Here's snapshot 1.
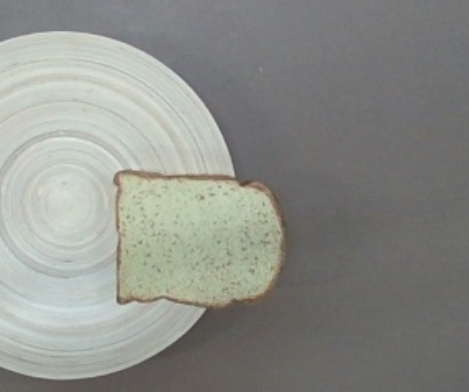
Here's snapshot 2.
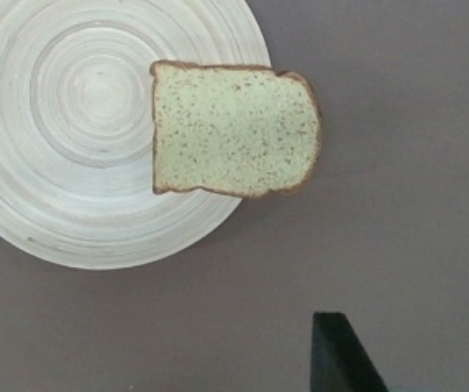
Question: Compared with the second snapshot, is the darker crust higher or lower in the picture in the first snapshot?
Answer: Lower.

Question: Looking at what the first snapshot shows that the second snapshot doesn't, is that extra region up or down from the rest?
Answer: Up.

